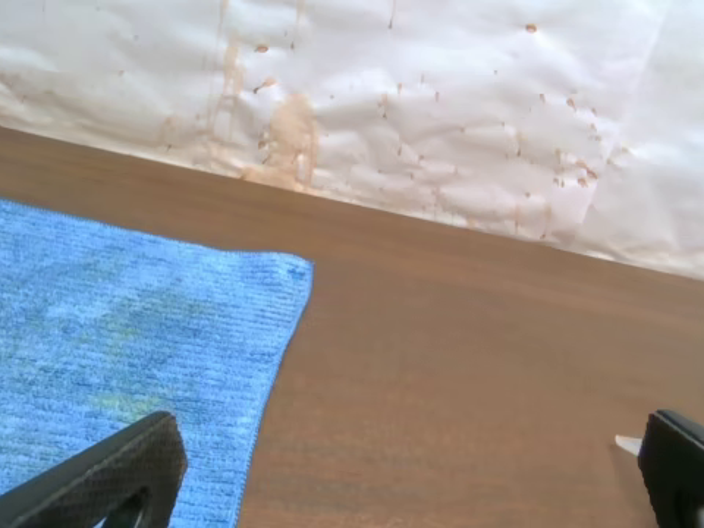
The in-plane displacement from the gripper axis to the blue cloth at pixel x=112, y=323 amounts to 8.4 in to the left and 4.3 in down.
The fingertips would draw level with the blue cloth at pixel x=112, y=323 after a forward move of 7.6 in.
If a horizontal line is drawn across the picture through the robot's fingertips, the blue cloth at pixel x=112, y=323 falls above it.
